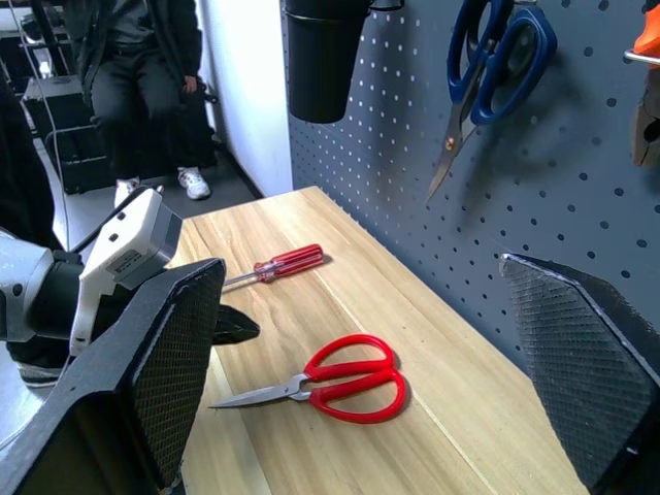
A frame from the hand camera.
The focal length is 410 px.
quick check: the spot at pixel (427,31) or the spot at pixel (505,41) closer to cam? spot at pixel (505,41)
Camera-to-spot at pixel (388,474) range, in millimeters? 289
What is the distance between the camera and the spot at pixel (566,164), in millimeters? 276
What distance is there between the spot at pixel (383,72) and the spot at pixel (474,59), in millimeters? 174
